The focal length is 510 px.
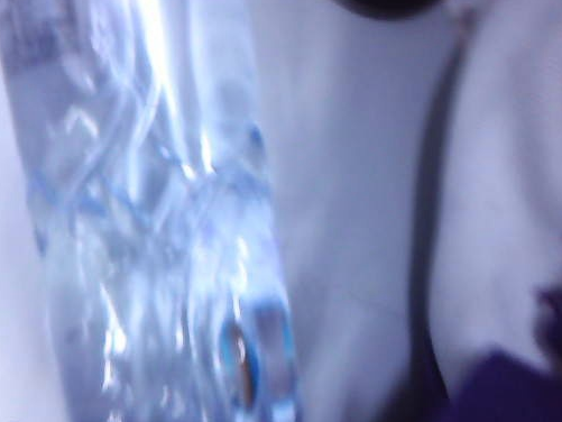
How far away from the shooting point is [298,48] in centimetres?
16.6

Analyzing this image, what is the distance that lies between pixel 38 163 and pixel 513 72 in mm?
131

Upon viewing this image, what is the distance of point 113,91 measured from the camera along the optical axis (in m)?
0.150

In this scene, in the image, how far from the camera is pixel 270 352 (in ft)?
0.530

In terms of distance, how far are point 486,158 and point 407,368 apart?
0.077m

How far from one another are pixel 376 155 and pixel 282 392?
0.084 m

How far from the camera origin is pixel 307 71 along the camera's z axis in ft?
0.546

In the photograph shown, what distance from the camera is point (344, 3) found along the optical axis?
16.9 centimetres

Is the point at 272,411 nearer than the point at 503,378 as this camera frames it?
No

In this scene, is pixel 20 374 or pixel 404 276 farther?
pixel 404 276

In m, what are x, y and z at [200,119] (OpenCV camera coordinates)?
(-0.025, -0.028, 0.158)

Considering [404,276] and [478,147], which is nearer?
[478,147]

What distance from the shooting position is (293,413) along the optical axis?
0.164 metres

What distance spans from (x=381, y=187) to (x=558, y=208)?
0.187 feet

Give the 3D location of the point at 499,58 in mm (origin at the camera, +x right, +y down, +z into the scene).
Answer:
(58, -40, 139)

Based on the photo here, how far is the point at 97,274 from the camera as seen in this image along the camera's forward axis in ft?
0.484

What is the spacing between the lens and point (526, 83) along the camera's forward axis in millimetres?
131

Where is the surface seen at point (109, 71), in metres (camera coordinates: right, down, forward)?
(-0.050, -0.041, 0.149)

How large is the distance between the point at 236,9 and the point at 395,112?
0.062 metres

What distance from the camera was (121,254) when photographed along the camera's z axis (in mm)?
150
